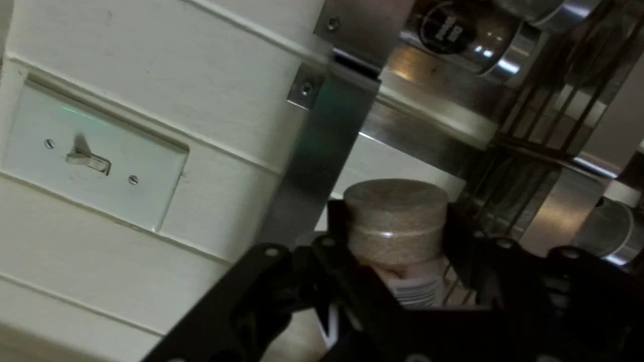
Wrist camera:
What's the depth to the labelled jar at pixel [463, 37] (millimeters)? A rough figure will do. 207 millimetres
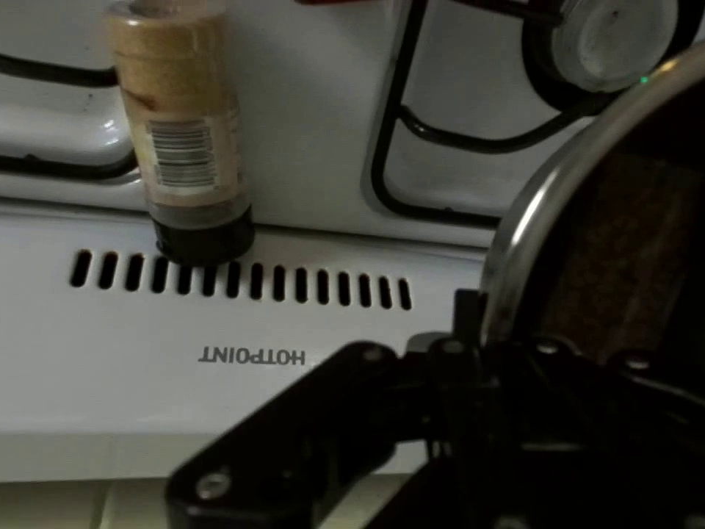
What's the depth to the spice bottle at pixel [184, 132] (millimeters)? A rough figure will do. 206 millimetres
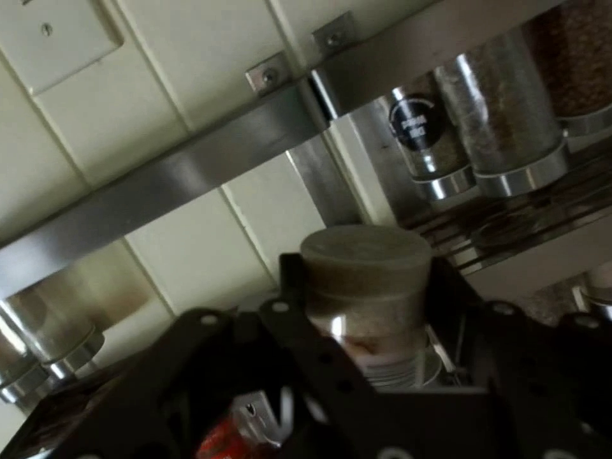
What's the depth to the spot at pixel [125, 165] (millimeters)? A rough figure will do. 312 millimetres
